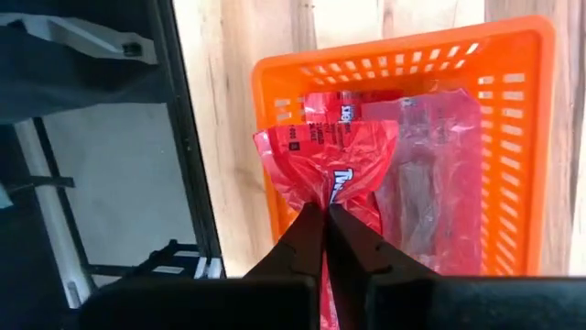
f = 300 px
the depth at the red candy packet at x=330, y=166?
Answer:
Roughly 4.1 inches
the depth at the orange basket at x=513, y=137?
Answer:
Roughly 4.8 inches
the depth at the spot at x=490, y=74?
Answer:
Roughly 5.3 inches
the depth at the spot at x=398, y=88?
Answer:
Roughly 6.6 inches
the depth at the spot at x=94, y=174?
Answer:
Roughly 52.9 inches
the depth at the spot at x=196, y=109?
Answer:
Roughly 8.3 inches
